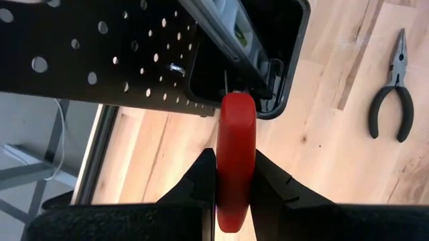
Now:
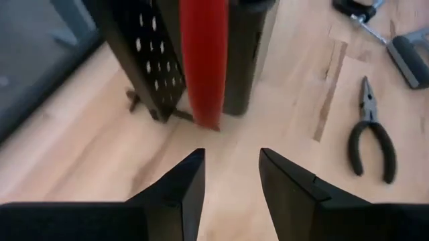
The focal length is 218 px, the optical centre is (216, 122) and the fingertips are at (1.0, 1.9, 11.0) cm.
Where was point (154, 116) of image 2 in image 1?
[201, 115]
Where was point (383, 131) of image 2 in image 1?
[406, 94]
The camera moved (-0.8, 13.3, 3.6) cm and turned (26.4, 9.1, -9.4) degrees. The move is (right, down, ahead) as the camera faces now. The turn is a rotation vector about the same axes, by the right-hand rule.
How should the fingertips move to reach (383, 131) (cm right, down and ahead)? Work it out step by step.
In image 1: (406, 94)
Lens distortion: small
Without the rotation = (406, 94) rotated by (-26.4, -9.1, 9.4) degrees = (357, 223)
Parallax in y = 223 - 131 = 92 px
Pixels from centre = 223 - 122 = 101 px
Depth = (focal length × move down - pixels from centre × move ahead) / parallax = (218 × 13.3 - 101 × 3.6) / 92 = (2899.4 - 363.6) / 92 = 2535.8 / 92 = 27.6 cm
Right of the camera ≈ 21.4 cm
Down from the camera ≈ 1.1 cm
From the fingertips = (right, down, depth) - fingertips = (21.4, 1.1, 27.6) - (1.0, 1.9, 11.0) = (20.4, -0.8, 16.6) cm
Between the fingers? no
